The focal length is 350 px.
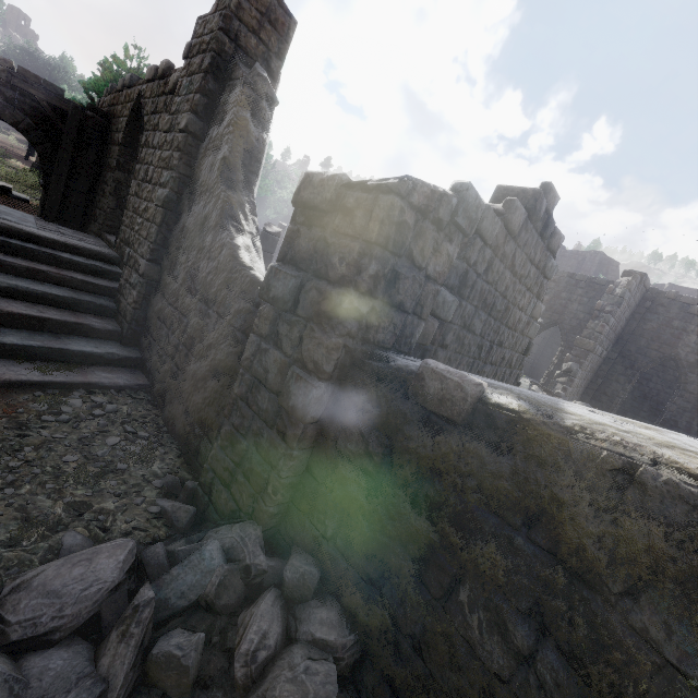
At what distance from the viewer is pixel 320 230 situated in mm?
3480

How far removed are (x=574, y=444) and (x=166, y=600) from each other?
11.6 feet

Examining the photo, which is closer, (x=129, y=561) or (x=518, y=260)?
(x=129, y=561)

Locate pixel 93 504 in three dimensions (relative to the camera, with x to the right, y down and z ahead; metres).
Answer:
(-2.96, 1.80, 4.04)

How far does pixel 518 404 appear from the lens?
2600mm

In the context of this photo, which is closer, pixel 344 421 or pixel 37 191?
pixel 344 421

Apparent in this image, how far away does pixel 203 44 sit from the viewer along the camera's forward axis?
6.51m

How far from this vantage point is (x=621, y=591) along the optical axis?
204 centimetres

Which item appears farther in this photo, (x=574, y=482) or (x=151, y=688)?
(x=151, y=688)

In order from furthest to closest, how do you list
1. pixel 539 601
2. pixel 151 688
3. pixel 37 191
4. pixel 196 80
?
pixel 37 191, pixel 196 80, pixel 151 688, pixel 539 601

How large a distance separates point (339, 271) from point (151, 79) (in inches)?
390

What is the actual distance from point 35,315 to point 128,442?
326 cm

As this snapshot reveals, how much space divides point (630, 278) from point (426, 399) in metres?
16.8

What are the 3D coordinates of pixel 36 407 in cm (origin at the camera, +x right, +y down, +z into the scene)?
(-456, 85, 509)

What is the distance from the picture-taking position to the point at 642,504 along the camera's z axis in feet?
6.67

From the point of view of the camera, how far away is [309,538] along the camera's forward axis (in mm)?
3467

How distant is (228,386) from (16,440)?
267 cm

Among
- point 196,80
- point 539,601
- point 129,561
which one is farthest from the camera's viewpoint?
point 196,80

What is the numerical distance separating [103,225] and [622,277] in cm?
2050

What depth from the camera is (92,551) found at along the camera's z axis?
3.16 meters

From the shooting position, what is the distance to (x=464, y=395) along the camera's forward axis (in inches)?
106

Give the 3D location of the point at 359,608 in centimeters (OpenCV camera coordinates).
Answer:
(9, 222, 299)

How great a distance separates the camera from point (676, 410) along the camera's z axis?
640 inches
